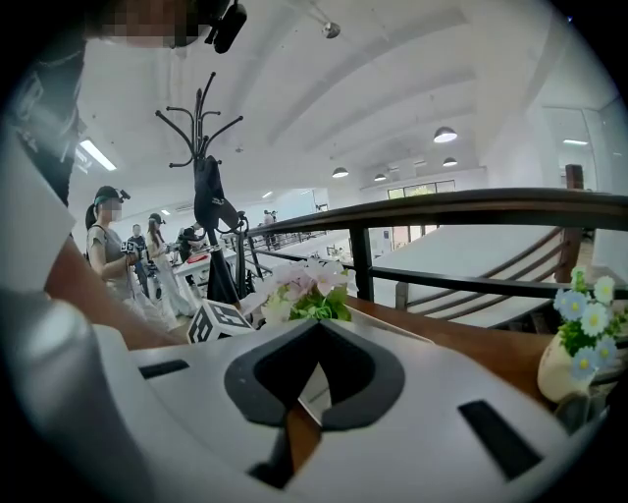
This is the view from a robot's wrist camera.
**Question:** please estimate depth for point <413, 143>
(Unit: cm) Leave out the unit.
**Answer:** 365

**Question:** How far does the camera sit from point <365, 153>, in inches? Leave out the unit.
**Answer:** 186

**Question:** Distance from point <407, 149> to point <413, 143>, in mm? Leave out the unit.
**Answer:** 295

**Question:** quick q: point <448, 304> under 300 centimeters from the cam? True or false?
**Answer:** True.

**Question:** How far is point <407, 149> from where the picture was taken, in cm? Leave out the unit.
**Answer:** 393

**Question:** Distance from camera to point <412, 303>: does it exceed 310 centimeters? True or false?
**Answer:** False.

